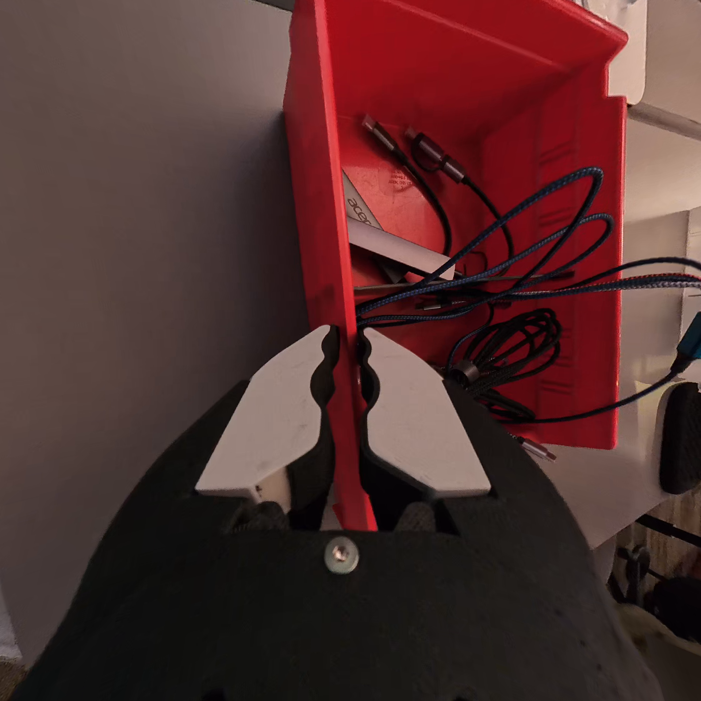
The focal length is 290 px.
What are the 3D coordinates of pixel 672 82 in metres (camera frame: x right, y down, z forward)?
(0.445, -0.371, 0.407)

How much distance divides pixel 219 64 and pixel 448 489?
0.868 feet

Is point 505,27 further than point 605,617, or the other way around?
point 505,27

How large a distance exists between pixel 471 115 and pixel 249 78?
16.5cm

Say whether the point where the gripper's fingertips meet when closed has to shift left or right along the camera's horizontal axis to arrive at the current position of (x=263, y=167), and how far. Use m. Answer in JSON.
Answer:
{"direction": "left", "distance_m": 0.059}

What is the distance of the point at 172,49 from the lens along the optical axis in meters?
0.175

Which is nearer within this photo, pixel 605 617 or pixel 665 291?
pixel 605 617

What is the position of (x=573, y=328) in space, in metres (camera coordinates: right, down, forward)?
(0.173, -0.017, 0.229)

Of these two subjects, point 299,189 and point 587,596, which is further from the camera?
point 299,189

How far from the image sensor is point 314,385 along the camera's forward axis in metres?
0.094

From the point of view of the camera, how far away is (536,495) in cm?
6.3

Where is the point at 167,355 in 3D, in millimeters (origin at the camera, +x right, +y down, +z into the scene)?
(-116, 3, 187)

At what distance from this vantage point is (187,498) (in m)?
0.062

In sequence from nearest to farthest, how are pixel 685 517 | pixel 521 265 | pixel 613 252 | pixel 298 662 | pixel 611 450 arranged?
pixel 298 662, pixel 613 252, pixel 521 265, pixel 611 450, pixel 685 517

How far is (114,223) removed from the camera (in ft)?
0.560

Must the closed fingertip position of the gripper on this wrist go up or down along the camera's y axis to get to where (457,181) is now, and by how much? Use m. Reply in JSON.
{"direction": "up", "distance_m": 0.130}

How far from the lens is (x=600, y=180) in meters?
0.157

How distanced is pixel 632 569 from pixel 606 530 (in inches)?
87.50

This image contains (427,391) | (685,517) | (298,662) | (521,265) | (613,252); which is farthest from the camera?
(685,517)

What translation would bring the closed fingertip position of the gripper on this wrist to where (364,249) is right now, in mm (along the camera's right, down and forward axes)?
(11, -62, 64)

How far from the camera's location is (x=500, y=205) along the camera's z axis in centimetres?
26.0

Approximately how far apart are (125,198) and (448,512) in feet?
0.736

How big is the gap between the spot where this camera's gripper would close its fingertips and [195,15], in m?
0.218

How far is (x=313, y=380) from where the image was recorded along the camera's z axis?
9.5cm

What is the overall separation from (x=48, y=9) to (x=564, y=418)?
409 millimetres

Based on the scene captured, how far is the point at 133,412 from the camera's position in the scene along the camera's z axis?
182mm

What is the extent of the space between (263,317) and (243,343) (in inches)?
0.89
